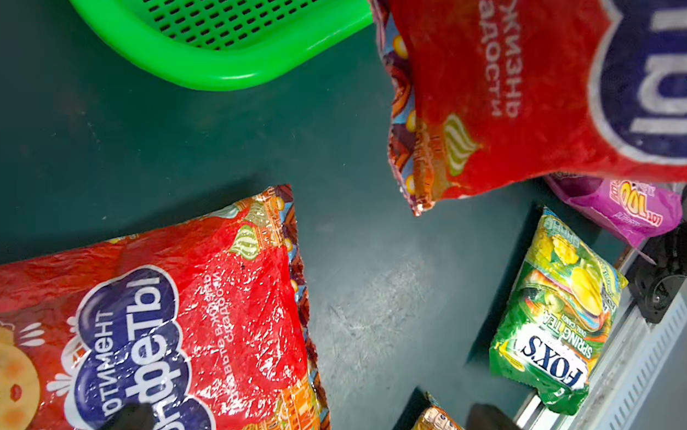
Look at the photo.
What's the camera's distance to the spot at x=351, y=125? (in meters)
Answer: 0.307 meters
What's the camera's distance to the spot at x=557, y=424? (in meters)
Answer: 0.392 meters
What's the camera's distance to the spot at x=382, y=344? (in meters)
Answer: 0.307 meters
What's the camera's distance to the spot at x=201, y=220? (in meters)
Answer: 0.225 meters
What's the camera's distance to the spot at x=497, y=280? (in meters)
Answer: 0.369 meters
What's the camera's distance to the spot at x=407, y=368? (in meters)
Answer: 0.316 meters
